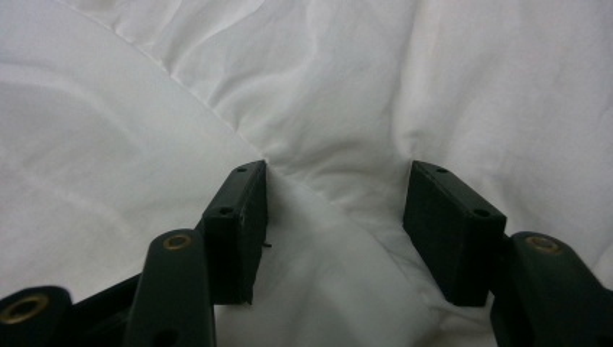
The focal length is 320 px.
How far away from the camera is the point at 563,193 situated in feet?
0.33

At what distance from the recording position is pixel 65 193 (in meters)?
0.14

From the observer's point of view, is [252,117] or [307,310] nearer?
[307,310]

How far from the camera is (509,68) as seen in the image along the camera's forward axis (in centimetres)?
12.0

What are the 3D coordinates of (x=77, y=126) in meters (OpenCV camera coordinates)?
(-0.113, -0.023, 0.155)

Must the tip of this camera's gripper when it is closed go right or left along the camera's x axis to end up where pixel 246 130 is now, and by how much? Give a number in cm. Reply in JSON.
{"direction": "left", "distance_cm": 3.5}

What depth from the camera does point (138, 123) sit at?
14.7 cm

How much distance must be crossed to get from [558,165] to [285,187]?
0.315 feet

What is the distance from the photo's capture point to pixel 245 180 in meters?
0.09

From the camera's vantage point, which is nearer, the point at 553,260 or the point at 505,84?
the point at 553,260

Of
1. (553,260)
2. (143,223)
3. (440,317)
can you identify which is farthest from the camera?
(143,223)

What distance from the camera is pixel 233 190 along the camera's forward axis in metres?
0.09

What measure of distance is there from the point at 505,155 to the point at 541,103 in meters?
0.02

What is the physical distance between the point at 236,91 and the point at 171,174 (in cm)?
4.6

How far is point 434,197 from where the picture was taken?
0.290 feet

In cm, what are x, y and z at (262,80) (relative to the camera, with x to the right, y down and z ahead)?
(-2.0, -4.2, 14.1)

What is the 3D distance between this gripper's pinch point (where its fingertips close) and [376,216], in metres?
0.02

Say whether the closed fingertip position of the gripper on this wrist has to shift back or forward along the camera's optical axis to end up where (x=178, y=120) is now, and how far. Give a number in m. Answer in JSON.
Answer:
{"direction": "forward", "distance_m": 0.032}

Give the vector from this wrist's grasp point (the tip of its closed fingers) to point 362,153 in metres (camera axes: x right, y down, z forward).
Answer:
(0.013, -0.014, 0.008)

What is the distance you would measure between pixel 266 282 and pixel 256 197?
0.03 metres

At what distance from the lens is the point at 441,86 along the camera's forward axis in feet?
0.40

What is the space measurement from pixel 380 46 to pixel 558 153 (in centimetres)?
7.5

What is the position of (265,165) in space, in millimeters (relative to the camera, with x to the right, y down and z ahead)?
(-16, -3, 127)

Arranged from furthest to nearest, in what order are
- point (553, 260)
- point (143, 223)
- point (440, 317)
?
1. point (143, 223)
2. point (440, 317)
3. point (553, 260)

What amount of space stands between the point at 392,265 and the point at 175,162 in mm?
98

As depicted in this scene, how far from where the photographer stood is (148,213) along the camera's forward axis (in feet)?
0.42

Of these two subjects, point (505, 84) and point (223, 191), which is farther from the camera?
point (505, 84)
